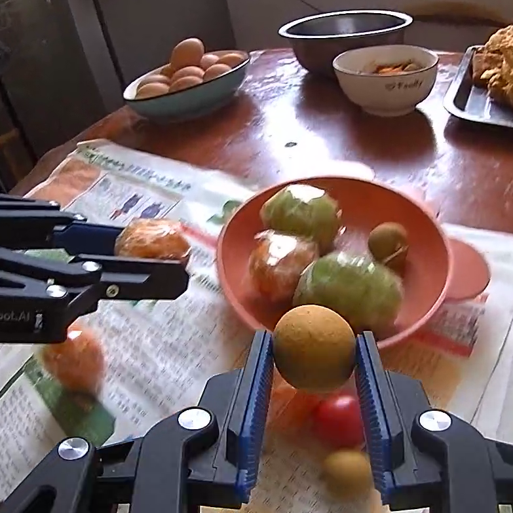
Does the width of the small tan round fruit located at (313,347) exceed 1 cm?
Yes.
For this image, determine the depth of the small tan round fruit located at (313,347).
112 mm.
